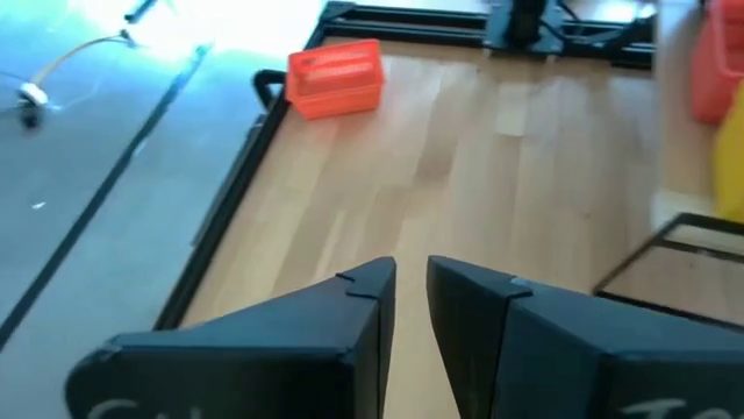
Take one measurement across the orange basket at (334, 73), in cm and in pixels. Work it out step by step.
Actual span ~ 12.4 cm
Opposite edges: (329, 45), (340, 114)
Apparent span = sqrt((340 - 329)**2 + (114 - 45)**2) = 70 px
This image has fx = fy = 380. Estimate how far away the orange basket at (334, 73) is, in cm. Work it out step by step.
Depth = focal length * actual span / apparent span = 380 * 12.4 / 70 = 67.3 cm
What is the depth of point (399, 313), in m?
0.458
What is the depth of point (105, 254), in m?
1.499
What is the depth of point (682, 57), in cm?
42.2
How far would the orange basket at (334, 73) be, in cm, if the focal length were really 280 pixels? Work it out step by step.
Depth = focal length * actual span / apparent span = 280 * 12.4 / 70 = 49.6 cm
